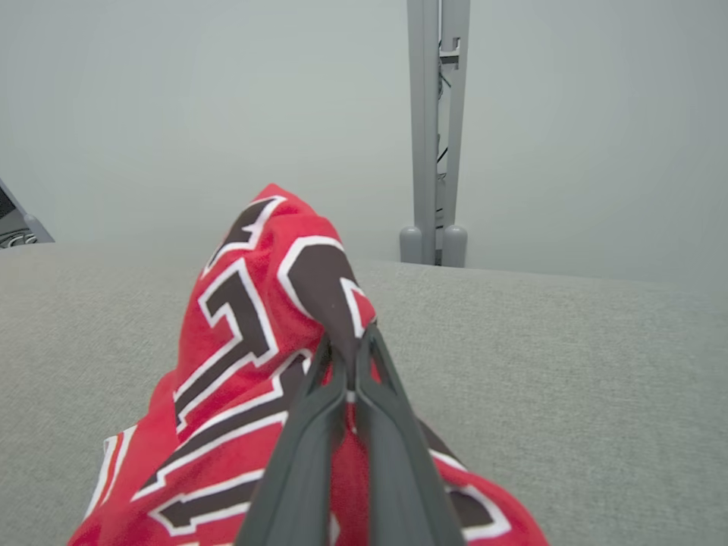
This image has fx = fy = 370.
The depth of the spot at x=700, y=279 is fifty-five centimetres.
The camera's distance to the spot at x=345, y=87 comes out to fifty-two centimetres.
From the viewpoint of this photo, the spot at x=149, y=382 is twenty-six centimetres away.
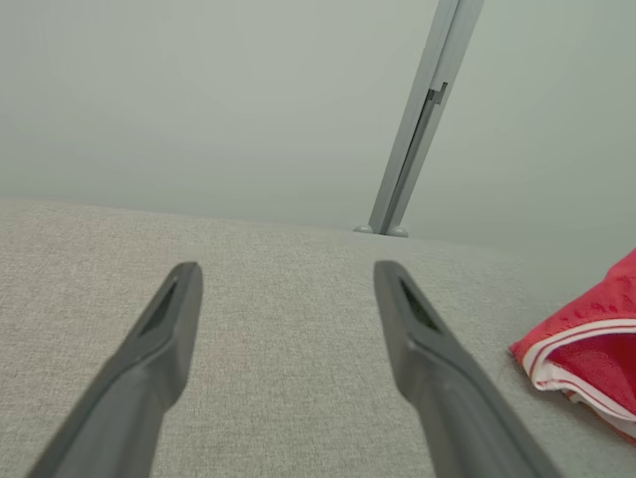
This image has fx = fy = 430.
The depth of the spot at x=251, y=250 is thirty-six centimetres.
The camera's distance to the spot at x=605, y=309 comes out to twenty-seven centimetres.
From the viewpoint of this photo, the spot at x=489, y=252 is forty-nine centimetres away.
